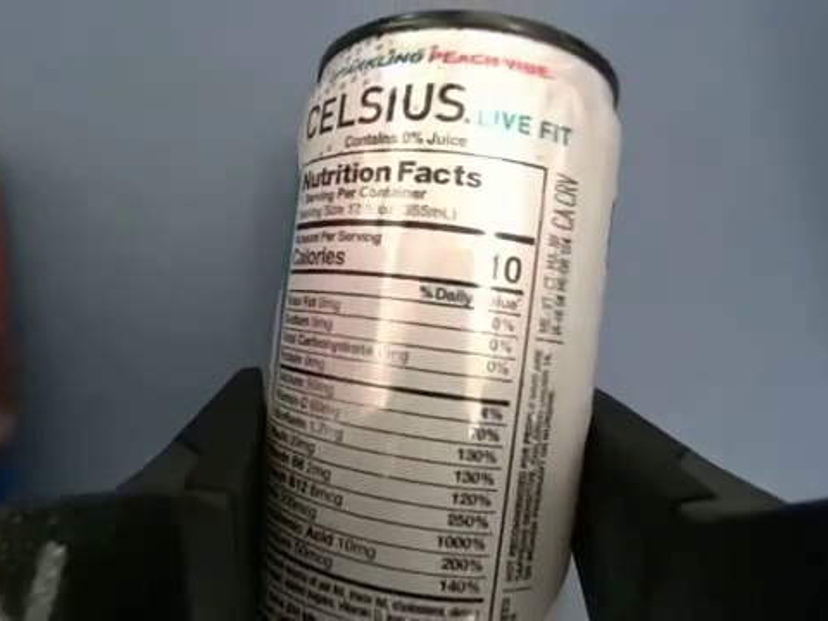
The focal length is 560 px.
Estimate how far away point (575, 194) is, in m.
0.075
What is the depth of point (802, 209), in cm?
14.9
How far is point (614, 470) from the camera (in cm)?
7.5
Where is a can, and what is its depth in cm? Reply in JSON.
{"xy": [430, 387], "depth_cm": 6.9}
